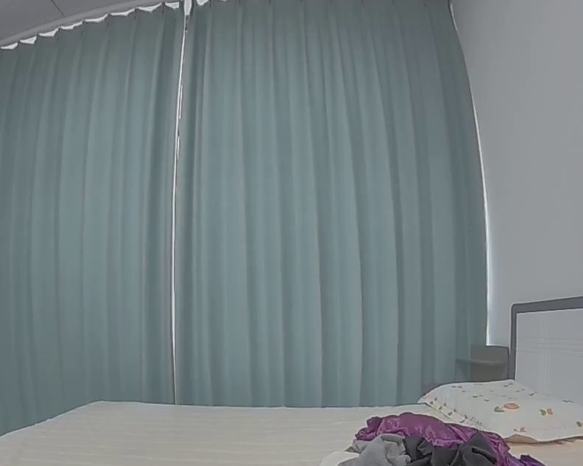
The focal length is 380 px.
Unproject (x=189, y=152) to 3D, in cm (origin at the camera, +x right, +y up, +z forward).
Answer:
(-55.9, 46.3, 215.7)

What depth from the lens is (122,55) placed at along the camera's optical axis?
7.730 feet

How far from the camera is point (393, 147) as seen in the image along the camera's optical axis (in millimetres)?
2167

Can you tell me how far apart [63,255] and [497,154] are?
2.430m

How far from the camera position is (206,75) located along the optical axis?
228.6cm

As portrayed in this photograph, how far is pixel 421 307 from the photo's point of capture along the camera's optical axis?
1958 mm

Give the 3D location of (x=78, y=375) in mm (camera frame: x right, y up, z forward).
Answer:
(-1201, -739, 1850)

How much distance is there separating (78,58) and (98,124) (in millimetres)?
604

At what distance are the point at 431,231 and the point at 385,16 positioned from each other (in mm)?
1421

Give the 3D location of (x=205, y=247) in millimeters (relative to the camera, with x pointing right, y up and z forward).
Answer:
(-452, -66, 2020)

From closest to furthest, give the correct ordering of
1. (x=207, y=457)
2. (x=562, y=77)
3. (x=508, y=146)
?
(x=207, y=457), (x=562, y=77), (x=508, y=146)

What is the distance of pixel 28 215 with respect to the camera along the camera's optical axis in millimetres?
2088

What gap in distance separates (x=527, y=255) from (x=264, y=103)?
157.2 cm

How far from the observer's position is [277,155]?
84.56 inches

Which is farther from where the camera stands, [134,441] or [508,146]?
[508,146]

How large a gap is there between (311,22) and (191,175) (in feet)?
4.028

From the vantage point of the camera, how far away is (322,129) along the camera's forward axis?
2.190 meters

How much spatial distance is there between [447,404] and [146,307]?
5.065ft

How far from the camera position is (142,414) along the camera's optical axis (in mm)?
1309

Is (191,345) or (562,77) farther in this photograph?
(191,345)

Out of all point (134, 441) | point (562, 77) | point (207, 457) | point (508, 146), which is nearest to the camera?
point (207, 457)

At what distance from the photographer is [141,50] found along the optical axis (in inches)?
92.76
